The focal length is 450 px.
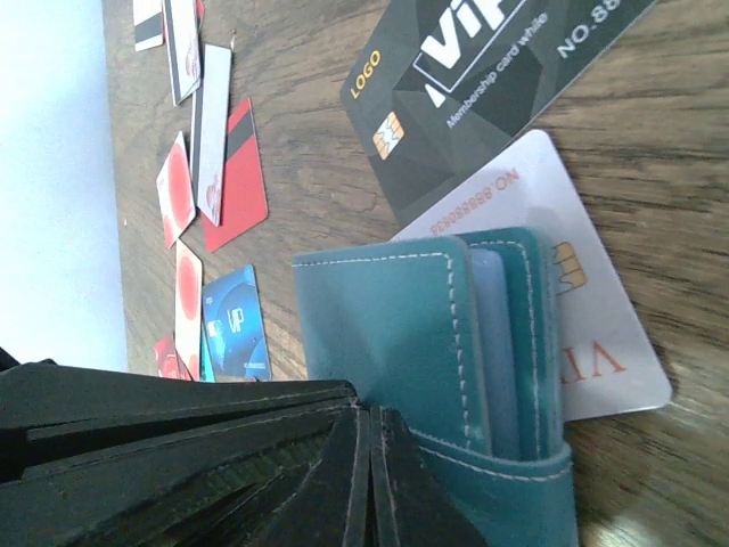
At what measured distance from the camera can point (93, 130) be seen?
0.52m

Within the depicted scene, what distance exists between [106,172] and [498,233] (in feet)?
1.89

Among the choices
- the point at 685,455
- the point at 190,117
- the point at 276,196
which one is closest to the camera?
the point at 685,455

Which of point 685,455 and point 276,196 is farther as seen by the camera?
point 276,196

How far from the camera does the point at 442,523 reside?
0.174 ft

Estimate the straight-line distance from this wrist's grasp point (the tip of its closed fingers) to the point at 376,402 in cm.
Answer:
1.0

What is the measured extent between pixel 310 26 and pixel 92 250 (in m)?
0.52

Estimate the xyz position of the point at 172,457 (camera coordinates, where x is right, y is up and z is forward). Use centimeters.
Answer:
(-3.6, -3.5, 8.4)

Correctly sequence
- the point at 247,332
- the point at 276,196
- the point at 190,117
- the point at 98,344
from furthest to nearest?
the point at 98,344, the point at 190,117, the point at 247,332, the point at 276,196

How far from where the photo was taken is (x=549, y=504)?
76 mm

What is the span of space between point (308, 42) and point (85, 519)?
14.4cm

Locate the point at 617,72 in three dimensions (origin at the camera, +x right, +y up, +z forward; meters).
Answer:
(0.043, 0.034, 0.074)

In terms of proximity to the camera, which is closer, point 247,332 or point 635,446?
point 635,446

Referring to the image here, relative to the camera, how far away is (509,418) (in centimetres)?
8.4

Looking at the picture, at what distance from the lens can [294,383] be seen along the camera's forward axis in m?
0.10

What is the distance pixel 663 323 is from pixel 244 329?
18.6cm

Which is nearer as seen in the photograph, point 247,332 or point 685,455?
point 685,455

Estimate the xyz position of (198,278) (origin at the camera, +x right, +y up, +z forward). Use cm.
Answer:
(-10.0, -0.3, 27.2)

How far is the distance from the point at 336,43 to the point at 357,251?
74 millimetres

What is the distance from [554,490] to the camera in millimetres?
76

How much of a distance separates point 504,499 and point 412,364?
0.03 metres

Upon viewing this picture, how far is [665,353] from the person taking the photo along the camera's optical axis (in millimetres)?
72

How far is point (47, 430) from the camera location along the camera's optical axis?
0.09 meters

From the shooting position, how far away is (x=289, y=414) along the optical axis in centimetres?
9.6

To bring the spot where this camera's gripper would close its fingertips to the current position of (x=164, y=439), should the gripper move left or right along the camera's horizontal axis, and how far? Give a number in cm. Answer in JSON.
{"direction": "left", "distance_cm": 4.1}

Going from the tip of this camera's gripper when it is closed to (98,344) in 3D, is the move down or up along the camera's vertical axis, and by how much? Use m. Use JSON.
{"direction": "down", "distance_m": 0.061}

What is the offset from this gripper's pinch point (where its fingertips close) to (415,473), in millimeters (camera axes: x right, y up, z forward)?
(6, 5, -30)
